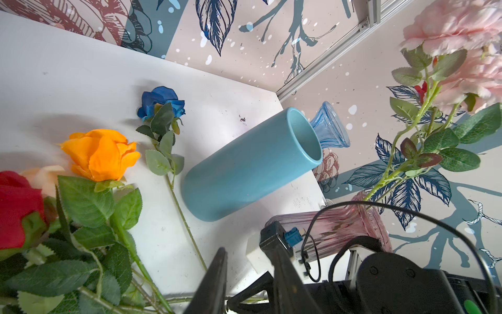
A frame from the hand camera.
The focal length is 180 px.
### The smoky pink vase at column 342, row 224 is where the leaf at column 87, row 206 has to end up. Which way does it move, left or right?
right

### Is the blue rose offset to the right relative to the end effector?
nope

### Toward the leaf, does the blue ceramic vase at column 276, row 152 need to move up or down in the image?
down

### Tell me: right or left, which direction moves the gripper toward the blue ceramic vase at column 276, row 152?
right

